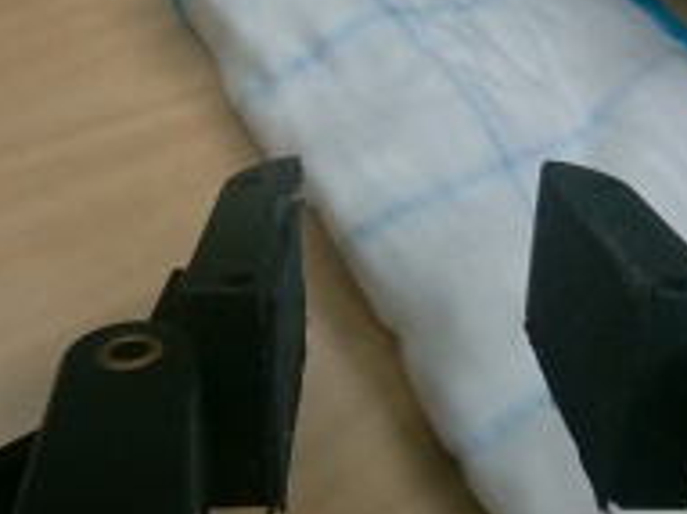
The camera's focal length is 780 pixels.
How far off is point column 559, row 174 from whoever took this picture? Estimated at 9.7 cm.
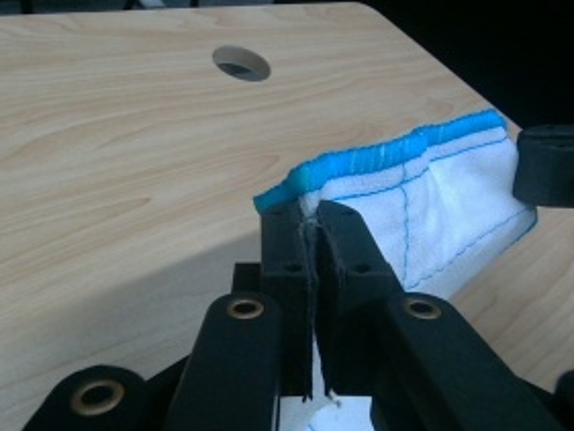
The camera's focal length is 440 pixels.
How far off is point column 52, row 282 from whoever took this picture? Estimated at 19.7 cm.
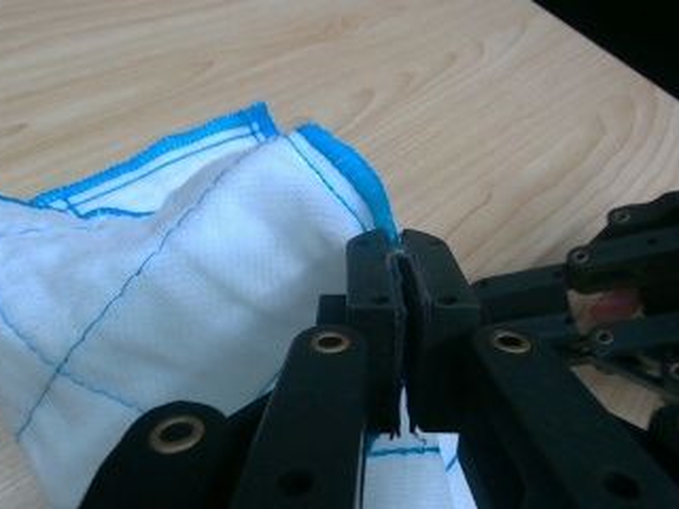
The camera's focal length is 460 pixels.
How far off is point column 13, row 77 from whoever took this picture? Estimated at 22.2 cm.
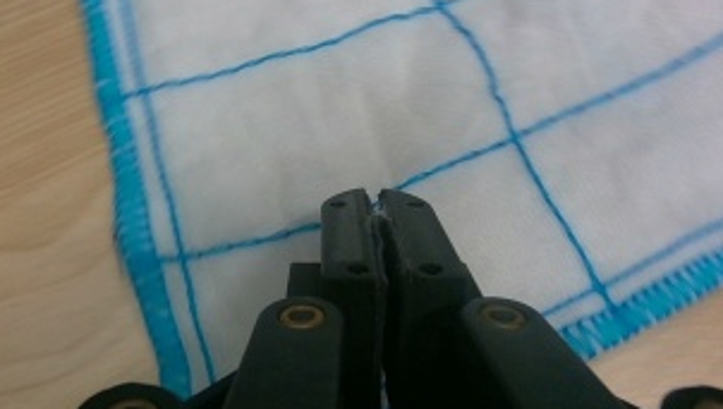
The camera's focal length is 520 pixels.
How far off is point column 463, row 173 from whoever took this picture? Estimated at 12.5 cm.
